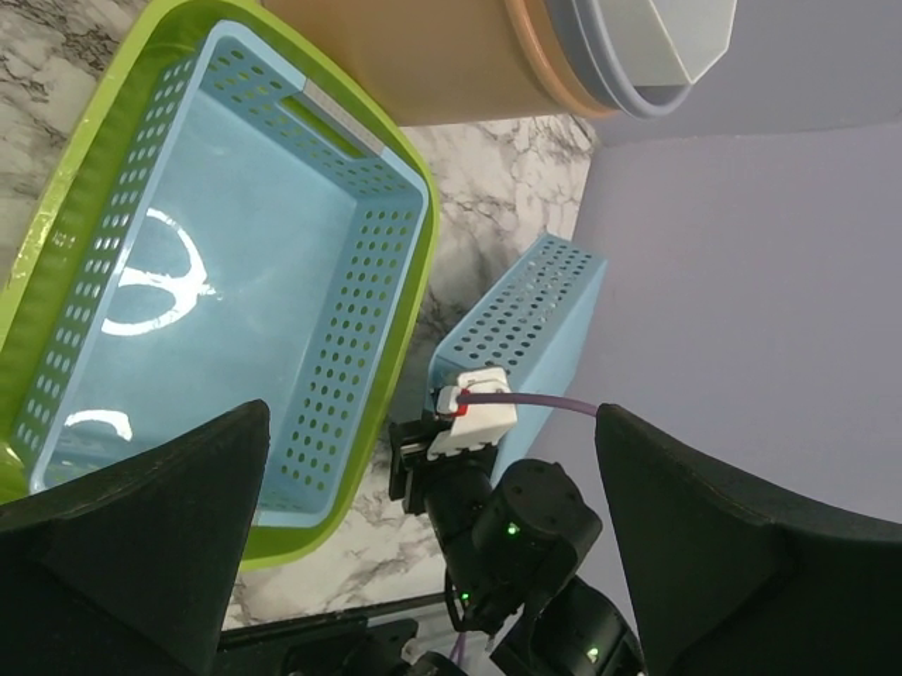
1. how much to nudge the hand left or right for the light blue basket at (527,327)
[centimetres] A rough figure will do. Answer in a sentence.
The side-to-side move that centers the gripper on the light blue basket at (527,327) is 7 centimetres right.
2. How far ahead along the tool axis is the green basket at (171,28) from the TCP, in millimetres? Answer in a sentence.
Along the gripper's pointing direction, the green basket at (171,28) lies ahead of the fingertips by 286 millimetres.
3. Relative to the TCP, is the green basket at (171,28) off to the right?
No.
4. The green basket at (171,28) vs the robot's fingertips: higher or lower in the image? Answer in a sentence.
The green basket at (171,28) is higher in the image.
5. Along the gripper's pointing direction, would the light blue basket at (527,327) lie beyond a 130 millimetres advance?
Yes.
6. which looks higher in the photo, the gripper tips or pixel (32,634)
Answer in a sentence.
The gripper tips are higher in the photo.
